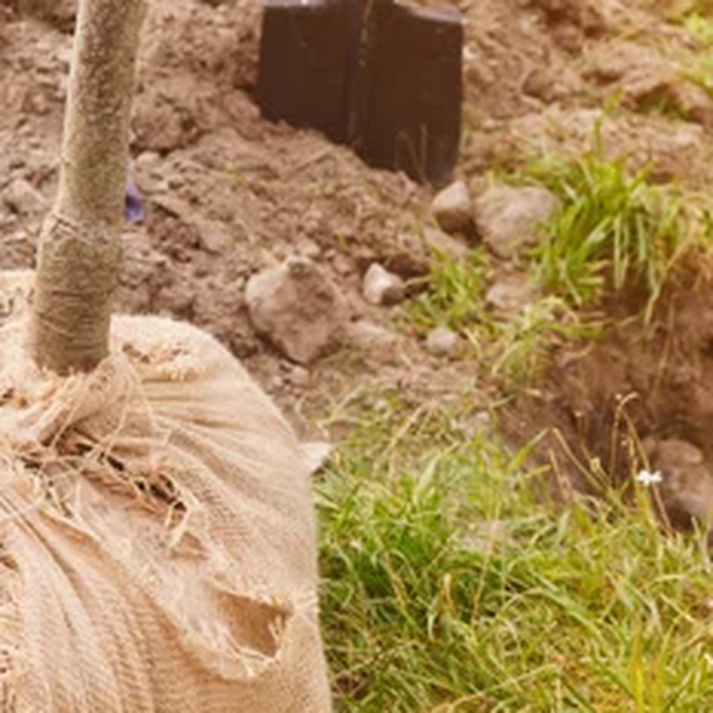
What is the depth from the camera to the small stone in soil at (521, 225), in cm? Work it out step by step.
Edges: (473, 206), (559, 206)
Physical span parallel to the image plane ~ 13.2 cm
Apparent span = 559 - 473 = 86 px
Focal length ~ 2210 px
Distance from the camera = focal length * physical span / apparent span = 2210 * 13.2 / 86 = 339.2 cm
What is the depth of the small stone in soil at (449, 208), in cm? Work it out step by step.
Edges: (458, 180), (458, 235)
Physical span parallel to the image plane ~ 8.5 cm
Apparent span = 235 - 180 = 55 px
Distance from the camera = focal length * physical span / apparent span = 2210 * 8.5 / 55 = 341.5 cm
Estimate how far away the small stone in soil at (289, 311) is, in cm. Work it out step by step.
Edges: (258, 271), (335, 348)
Physical span parallel to the image plane ~ 15.1 cm
Apparent span = sqrt((335 - 258)**2 + (348 - 271)**2) = 109 px
Distance from the camera = focal length * physical span / apparent span = 2210 * 15.1 / 109 = 306.2 cm
